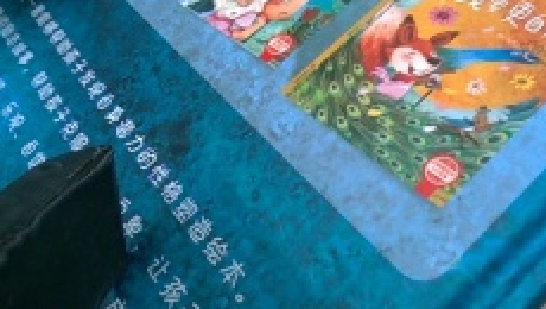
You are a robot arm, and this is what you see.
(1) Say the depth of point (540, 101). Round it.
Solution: 0.08 metres from the camera.
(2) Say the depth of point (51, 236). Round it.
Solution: 0.07 metres from the camera.
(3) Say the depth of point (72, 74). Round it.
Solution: 0.12 metres from the camera.
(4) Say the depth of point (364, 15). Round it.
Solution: 0.11 metres from the camera.
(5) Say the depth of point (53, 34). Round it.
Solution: 0.14 metres from the camera.
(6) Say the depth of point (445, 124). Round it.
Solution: 0.08 metres from the camera.
